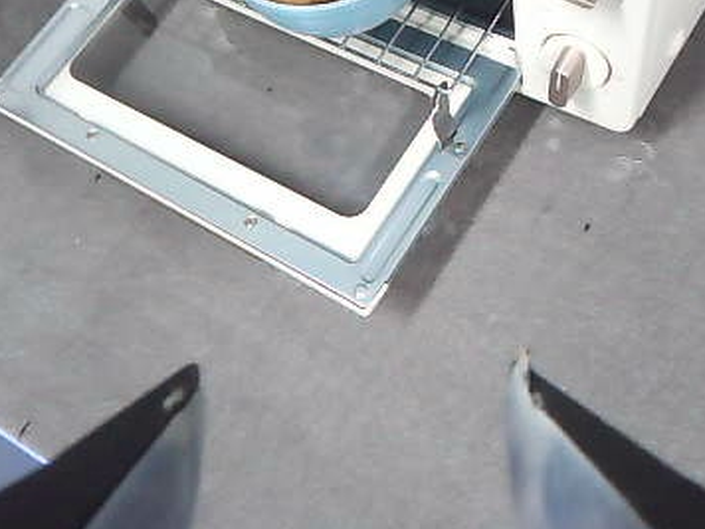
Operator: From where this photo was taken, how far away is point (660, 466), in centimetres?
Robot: 10.1 cm
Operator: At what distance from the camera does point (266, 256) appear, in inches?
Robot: 19.5 in
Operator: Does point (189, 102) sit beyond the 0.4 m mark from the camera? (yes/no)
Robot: yes
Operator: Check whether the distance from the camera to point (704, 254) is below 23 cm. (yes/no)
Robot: no
